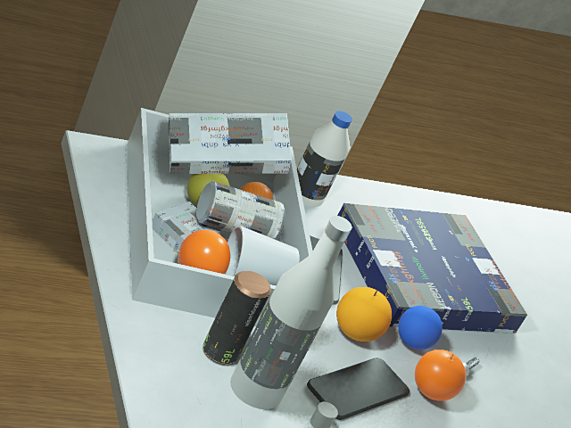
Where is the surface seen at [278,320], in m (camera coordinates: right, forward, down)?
(-0.009, 1.807, 0.138)

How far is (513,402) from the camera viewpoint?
2.110 meters

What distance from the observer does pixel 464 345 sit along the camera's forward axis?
2.177 m

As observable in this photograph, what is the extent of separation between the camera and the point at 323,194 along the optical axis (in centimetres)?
231.4

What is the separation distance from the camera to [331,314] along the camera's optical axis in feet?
6.928

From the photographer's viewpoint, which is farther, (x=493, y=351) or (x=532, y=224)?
(x=532, y=224)

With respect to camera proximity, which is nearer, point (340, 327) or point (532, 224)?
point (340, 327)

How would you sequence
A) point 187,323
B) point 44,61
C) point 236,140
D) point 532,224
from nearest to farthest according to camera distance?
point 187,323 < point 236,140 < point 532,224 < point 44,61

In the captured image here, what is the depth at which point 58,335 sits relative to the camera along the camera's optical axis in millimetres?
3253

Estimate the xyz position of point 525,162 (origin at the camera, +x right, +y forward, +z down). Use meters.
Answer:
(0.825, 4.797, -0.176)

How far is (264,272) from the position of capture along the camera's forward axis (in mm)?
2031

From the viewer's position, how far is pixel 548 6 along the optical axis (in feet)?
18.624

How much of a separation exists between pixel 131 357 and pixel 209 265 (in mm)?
196

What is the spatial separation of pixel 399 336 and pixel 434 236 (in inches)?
9.56

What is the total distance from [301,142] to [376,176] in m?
1.042

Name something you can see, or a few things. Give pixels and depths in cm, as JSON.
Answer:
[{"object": "can", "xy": [236, 316], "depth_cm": 187.6}, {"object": "phone", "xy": [359, 387], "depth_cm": 198.8}]

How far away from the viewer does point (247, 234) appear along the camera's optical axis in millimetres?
2029

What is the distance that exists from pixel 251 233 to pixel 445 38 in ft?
11.291
